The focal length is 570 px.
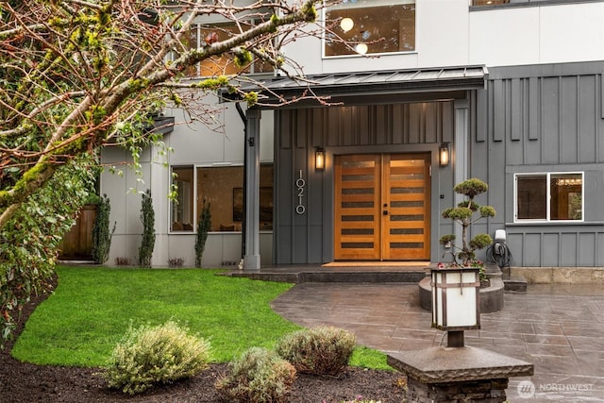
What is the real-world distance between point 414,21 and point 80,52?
397 inches

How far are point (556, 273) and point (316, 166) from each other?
520 centimetres

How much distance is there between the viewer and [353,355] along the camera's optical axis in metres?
5.43

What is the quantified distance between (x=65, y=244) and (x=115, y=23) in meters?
11.8

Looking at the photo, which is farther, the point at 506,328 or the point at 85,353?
the point at 506,328

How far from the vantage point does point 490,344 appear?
5.96 metres

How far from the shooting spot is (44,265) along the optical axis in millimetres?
4797

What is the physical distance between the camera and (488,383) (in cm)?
334

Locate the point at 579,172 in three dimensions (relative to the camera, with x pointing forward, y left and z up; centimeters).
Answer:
(1080, -528, 56)

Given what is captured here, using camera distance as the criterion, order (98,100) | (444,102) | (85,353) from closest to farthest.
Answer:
(98,100)
(85,353)
(444,102)

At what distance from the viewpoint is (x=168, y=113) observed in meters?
14.1

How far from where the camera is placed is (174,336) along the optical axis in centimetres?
471

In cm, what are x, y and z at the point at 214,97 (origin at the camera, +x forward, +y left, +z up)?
(1396, 214, 255)

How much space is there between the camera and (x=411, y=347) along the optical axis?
234 inches

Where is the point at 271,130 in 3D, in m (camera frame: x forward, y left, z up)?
(13.21, 0.71, 1.65)

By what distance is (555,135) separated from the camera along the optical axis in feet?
35.8

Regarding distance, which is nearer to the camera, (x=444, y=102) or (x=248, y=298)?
(x=248, y=298)

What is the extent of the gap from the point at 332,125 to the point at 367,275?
3570 millimetres

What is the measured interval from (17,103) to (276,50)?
5.96ft

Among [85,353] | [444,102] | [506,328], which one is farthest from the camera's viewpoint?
[444,102]

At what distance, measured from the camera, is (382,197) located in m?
12.3

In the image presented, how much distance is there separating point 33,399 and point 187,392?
3.90 ft

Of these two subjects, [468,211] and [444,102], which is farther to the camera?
[444,102]
